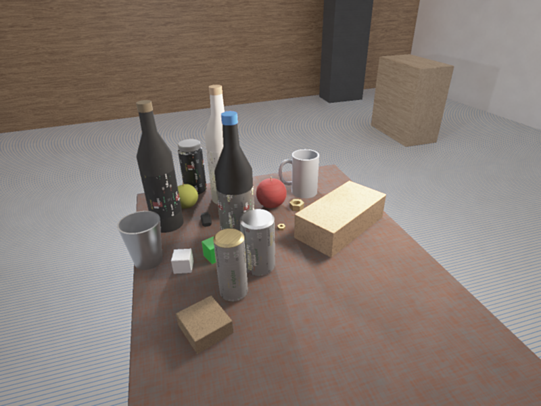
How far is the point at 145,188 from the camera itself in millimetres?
813

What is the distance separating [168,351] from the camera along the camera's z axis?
1.915ft

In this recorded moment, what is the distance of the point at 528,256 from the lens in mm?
1701

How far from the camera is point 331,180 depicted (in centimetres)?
107.6

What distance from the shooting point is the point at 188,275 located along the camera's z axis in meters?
0.73

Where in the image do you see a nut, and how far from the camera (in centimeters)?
(296, 205), 92.7 centimeters

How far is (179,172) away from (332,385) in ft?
7.16

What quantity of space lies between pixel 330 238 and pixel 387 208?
144.5 centimetres

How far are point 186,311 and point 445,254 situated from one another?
1486 millimetres

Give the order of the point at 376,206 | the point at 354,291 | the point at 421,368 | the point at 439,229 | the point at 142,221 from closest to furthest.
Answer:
the point at 421,368
the point at 354,291
the point at 142,221
the point at 376,206
the point at 439,229

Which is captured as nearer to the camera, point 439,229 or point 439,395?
point 439,395

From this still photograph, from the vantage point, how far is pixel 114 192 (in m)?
2.31

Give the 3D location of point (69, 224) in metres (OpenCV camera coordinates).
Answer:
(-1.115, 0.118, 2.008)

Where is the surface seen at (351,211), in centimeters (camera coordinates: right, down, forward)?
(18.0, 1.9, 80.8)

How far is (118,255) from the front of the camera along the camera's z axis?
176.7 centimetres

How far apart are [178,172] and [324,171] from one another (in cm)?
162.4

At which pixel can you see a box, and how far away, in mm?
[339, 218], 786 mm

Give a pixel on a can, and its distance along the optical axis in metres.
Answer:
[258, 241], 0.681 metres

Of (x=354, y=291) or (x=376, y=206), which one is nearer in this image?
(x=354, y=291)

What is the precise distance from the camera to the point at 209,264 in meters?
0.76
